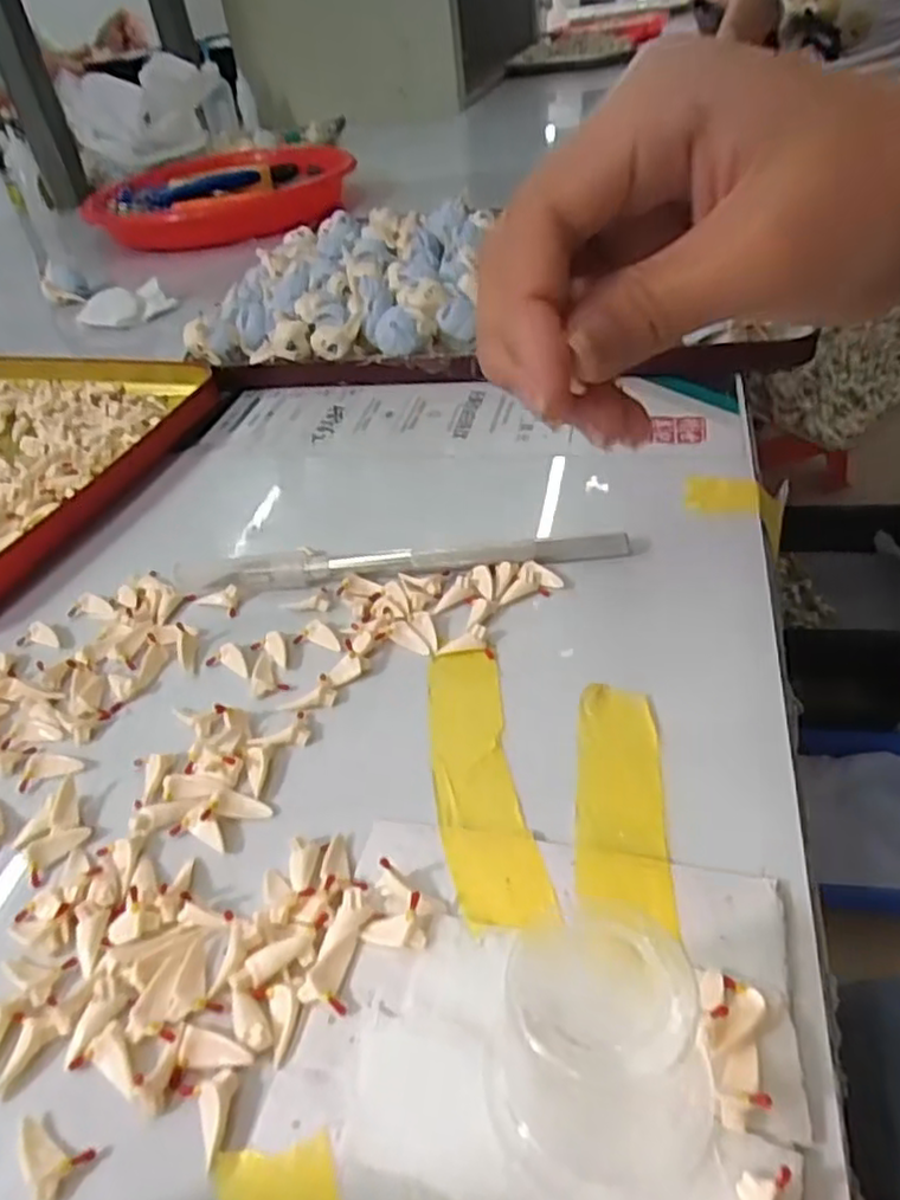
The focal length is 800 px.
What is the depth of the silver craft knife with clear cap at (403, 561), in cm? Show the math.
Opposite edges: (175, 578), (632, 550)
Real span ~ 15.0 cm
Span in pixels = sqrt((632 - 175)**2 + (578 - 550)**2) = 458 px
Depth = focal length * real span / span in pixels = 800 * 15.0 / 458 = 26.2 cm
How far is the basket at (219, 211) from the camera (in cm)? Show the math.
Opposite edges: (81, 206), (353, 172)
Real span ~ 22.8 cm
Span in pixels = sqrt((353 - 81)**2 + (206 - 172)**2) = 274 px
Depth = focal length * real span / span in pixels = 800 * 22.8 / 274 = 66.6 cm
